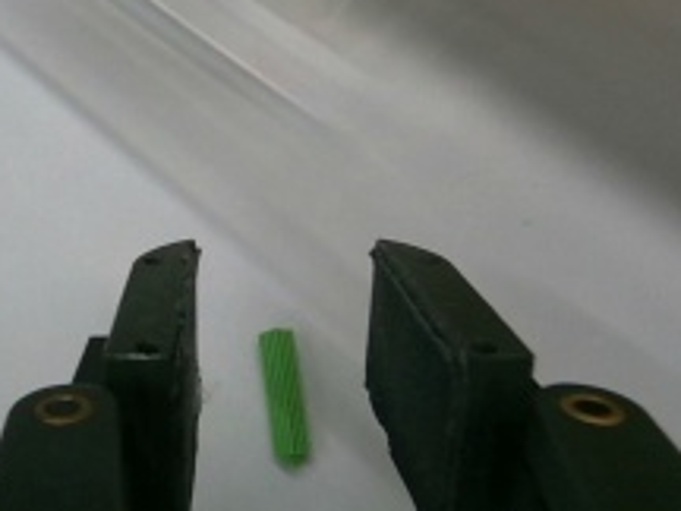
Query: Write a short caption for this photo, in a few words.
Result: Open gripper around a green rod
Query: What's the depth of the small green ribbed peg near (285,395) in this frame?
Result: approximately 5.1 inches
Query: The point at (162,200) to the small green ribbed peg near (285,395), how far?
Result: approximately 2.0 inches
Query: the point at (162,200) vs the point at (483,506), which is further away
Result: the point at (162,200)
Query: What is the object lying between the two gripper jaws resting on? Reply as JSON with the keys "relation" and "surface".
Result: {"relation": "on", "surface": "pale, plain surface"}
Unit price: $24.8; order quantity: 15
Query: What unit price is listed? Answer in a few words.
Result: $24.8
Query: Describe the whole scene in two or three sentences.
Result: Two dark gripper fingers reach in from the bottom of the view, open on either side of a short green ribbed rod. The rod lies on a plain, pale surface. Behind it, blurry whitish and grey bands run diagonally across the background.
